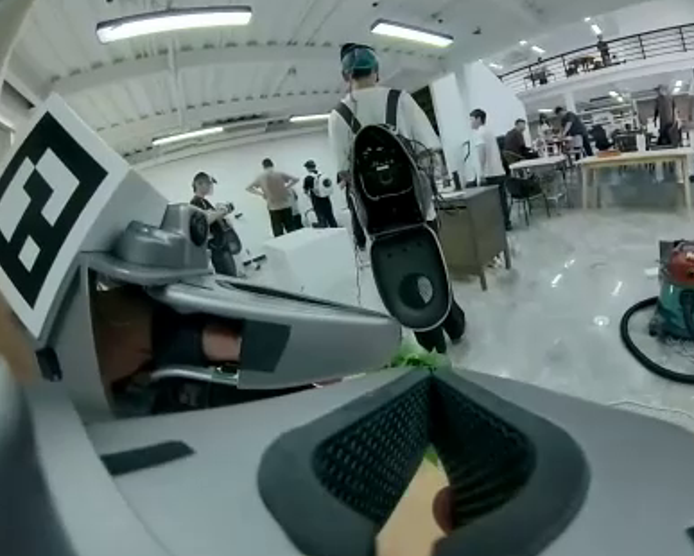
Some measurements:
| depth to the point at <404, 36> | 8 feet |
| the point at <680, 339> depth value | 2 feet |
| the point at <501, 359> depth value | 4 feet |
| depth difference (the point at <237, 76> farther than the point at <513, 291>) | 4 feet |
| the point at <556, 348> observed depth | 4 feet |
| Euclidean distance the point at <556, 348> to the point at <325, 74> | 14 feet |
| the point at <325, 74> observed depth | 11 feet |
